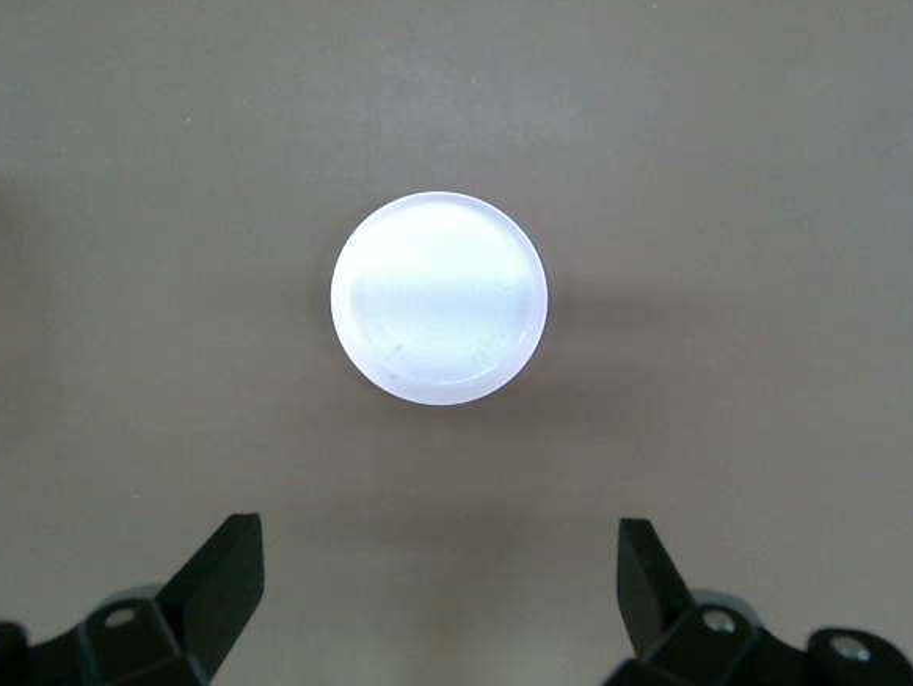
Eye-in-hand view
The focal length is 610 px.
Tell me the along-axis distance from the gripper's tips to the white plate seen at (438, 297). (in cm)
37.0 cm
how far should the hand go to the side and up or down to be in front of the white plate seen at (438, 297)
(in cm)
Left: 2.7 cm, up: 3.0 cm
